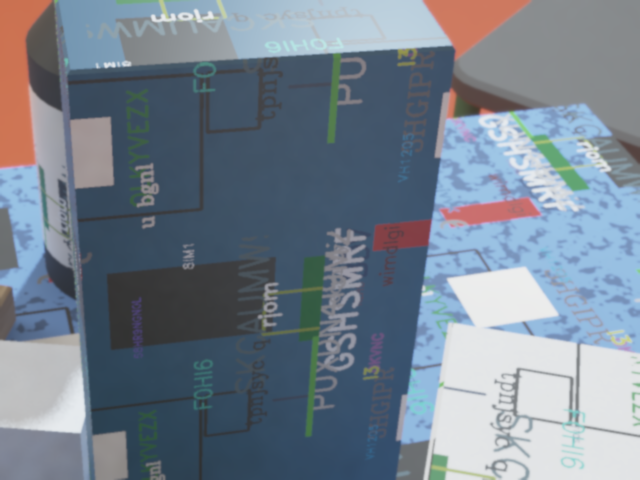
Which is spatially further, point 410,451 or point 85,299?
point 410,451

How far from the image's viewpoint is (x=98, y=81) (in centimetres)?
26.2

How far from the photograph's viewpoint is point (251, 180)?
286 mm

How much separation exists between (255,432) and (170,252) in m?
0.068

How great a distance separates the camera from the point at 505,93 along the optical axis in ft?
3.995

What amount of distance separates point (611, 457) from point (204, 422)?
161 millimetres

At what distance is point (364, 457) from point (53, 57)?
176 mm

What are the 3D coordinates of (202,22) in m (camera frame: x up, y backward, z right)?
(0.049, -0.280, -0.027)

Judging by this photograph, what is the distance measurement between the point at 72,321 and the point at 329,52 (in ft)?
0.756

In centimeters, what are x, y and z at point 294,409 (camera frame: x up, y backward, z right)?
(-4.6, -33.5, -0.7)

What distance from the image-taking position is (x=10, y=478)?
1.275 ft

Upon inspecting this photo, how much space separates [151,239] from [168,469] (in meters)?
0.078

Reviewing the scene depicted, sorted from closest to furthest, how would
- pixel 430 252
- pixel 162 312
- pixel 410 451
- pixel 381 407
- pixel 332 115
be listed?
pixel 332 115 < pixel 162 312 < pixel 381 407 < pixel 410 451 < pixel 430 252

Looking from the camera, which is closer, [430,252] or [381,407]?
[381,407]

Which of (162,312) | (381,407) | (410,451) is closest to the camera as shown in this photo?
(162,312)

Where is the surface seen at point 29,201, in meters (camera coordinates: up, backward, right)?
(0.016, -0.530, -0.124)

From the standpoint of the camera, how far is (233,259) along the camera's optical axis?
0.981 ft

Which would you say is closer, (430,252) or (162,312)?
(162,312)

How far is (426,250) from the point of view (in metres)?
0.312

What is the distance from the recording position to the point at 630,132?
116.7 centimetres

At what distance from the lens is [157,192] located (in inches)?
11.10

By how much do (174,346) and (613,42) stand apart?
42.85 inches

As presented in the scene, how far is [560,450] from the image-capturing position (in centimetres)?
18.8
